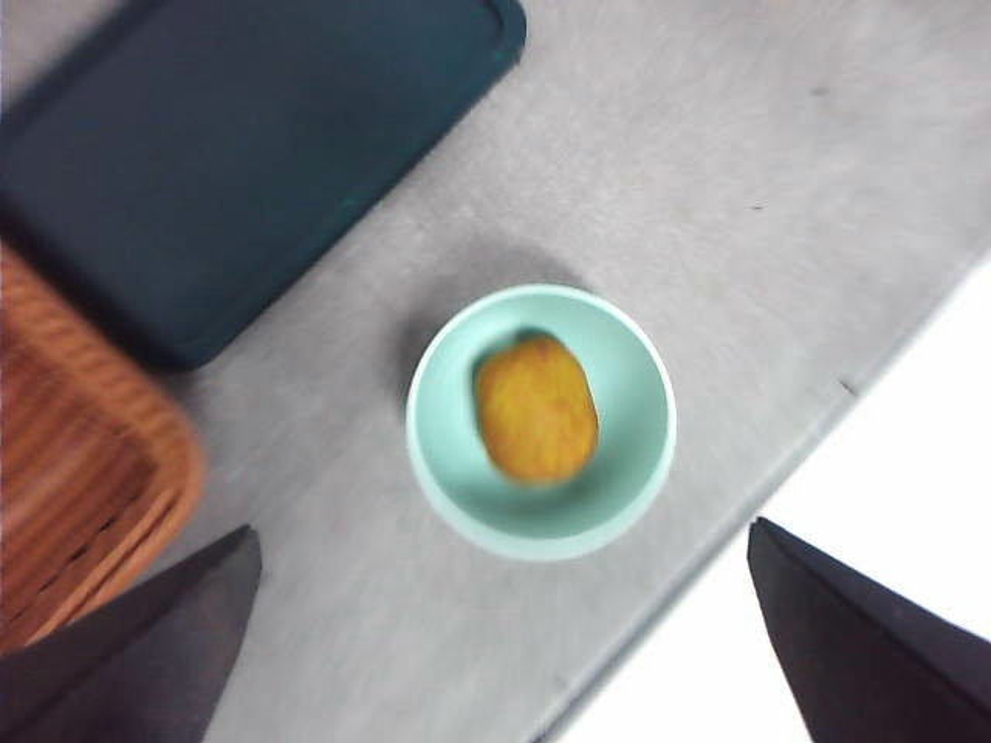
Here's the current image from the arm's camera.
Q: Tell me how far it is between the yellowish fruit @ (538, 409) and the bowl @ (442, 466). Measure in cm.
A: ~5.2 centimetres
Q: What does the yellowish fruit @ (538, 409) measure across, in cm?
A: Close to 5.4 centimetres.
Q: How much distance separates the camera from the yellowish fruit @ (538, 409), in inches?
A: It's roughly 12.7 inches from the lens.
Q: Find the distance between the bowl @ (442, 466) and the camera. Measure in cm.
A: About 32.7 centimetres from the camera.
